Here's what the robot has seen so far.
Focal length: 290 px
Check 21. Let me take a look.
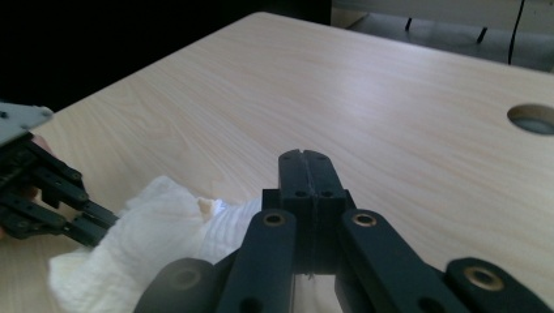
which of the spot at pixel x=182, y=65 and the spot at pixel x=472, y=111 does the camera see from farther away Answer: The spot at pixel x=182, y=65.
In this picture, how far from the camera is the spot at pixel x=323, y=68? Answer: 41.7cm.
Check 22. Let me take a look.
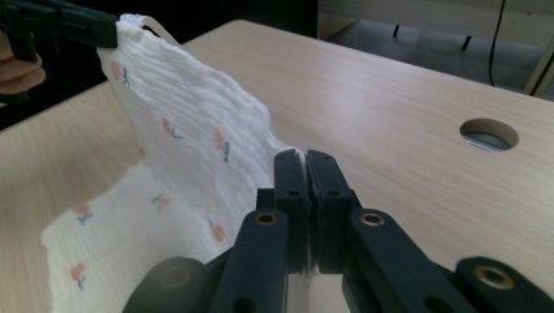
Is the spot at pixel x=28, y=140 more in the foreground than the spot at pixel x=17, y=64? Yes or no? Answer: No.
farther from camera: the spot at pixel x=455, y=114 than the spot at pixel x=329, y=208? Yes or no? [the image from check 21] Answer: Yes.
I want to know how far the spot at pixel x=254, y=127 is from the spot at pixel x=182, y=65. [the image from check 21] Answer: 25.8cm.
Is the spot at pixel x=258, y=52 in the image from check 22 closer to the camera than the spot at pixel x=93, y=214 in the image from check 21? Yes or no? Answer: No.
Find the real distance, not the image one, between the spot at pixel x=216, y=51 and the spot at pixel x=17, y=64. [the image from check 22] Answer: 33.2cm.
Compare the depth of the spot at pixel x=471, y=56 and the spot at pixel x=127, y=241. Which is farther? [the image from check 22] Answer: The spot at pixel x=471, y=56.
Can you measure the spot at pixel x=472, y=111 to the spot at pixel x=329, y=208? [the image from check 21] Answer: 30.0cm.
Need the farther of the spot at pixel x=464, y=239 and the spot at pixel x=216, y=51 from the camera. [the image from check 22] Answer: The spot at pixel x=216, y=51.
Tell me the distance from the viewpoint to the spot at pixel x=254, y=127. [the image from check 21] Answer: 35.0cm.
